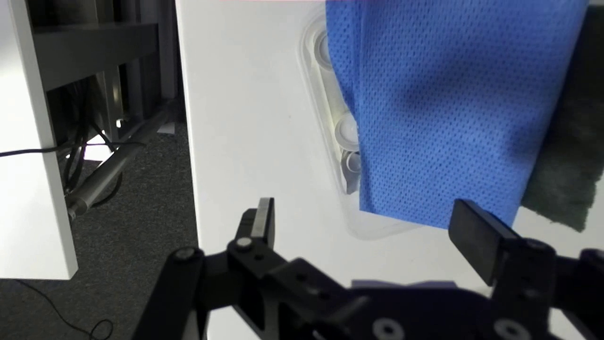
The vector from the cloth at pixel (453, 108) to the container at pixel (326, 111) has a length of 9.8cm.
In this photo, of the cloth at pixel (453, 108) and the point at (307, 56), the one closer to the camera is the cloth at pixel (453, 108).
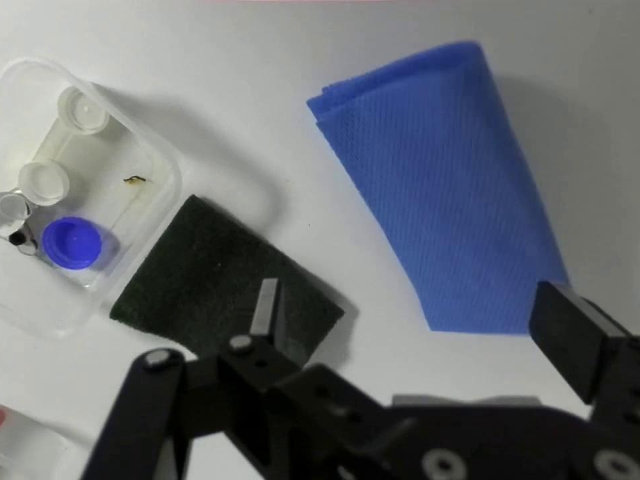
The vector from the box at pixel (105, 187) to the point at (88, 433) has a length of 23.8cm.
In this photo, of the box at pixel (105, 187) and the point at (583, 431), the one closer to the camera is the point at (583, 431).
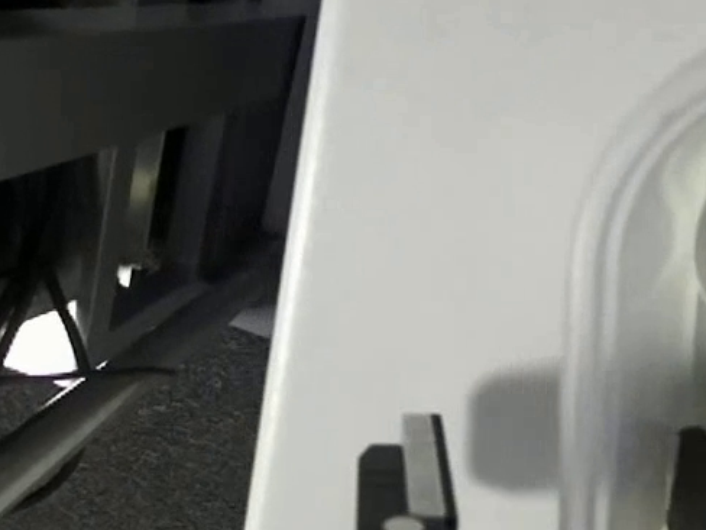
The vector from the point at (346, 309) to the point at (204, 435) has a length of 104.0cm.
